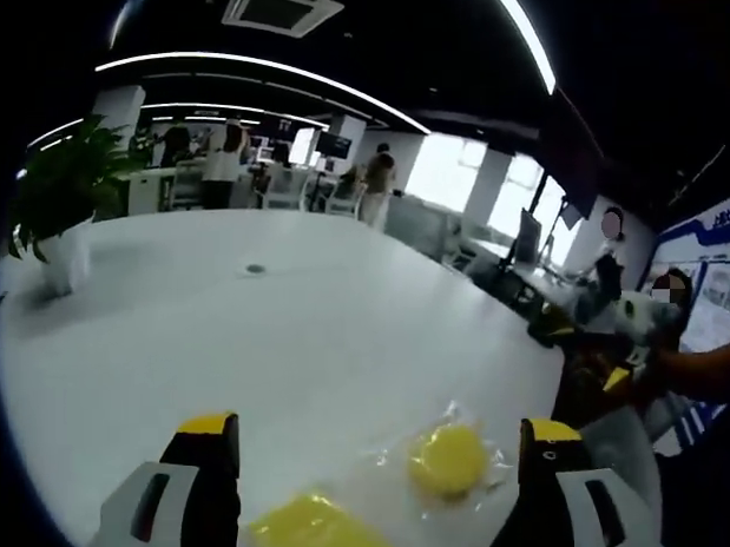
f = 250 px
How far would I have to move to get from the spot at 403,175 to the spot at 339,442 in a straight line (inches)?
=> 236.0 inches
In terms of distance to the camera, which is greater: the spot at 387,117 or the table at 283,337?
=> the spot at 387,117
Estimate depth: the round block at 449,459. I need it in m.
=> 0.174 metres
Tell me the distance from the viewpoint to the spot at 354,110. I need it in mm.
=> 5084 millimetres
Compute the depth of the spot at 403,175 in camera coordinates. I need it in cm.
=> 556.9 centimetres
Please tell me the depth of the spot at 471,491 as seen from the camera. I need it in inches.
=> 6.7 inches
